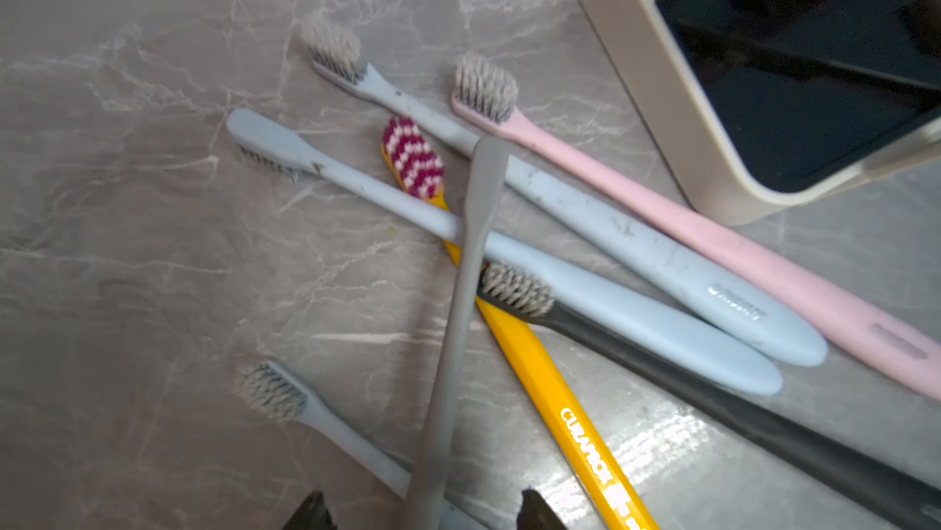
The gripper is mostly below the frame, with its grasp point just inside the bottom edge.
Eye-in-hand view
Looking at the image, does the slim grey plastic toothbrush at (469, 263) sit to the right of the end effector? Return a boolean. True
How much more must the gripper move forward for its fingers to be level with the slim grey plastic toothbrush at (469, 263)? Around 33 millimeters to go.
